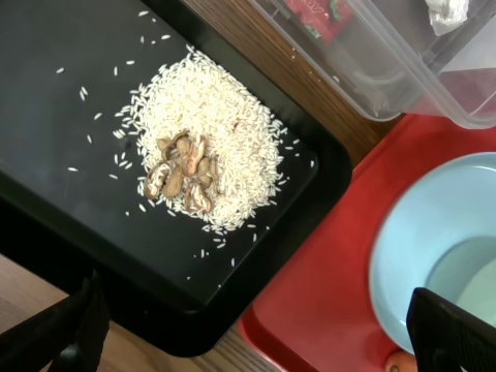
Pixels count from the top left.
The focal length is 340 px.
### In tool terms, how much left/right and up/down until the tool tip points at the black tray at 10,123?
A: 6.5 in right and 0.5 in up
B: 6.5 in left and 0.5 in up
B

### What forward distance along the gripper's axis separates the fingertips from the black tray at 10,123?
A: 3.0 in
B: 5.8 in
C: 1.5 in
B

